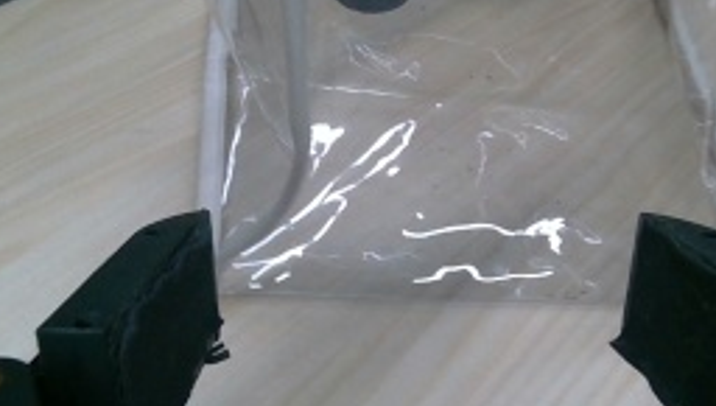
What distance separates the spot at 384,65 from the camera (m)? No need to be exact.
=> Close to 0.30 m.
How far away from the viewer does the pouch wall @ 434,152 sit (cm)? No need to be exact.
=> Depth: 28 cm.
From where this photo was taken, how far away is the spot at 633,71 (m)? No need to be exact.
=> Roughly 0.31 m from the viewpoint.
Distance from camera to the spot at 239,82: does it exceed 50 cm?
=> no
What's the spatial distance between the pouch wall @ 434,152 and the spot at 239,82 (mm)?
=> Just about 96 mm.
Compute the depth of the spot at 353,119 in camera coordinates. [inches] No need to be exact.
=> It's 11 in away.
